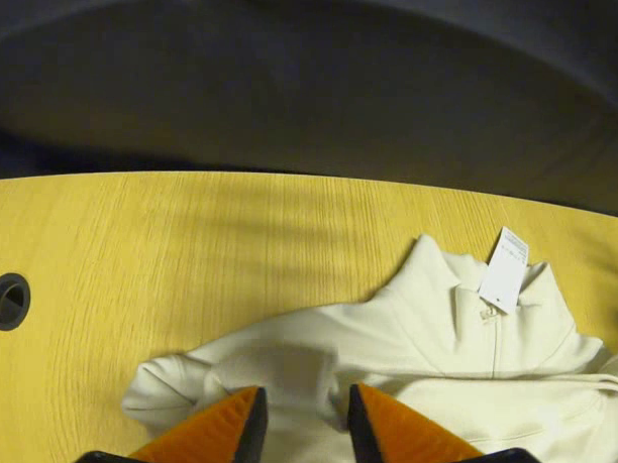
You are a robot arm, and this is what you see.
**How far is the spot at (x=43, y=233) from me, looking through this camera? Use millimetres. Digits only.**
199

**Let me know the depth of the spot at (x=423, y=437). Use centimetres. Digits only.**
8.4

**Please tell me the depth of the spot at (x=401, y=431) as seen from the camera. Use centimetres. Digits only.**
9.0

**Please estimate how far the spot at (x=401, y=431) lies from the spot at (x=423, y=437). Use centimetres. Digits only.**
0.9

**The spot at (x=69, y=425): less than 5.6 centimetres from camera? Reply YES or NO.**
NO

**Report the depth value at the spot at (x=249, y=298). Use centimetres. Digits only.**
19.2

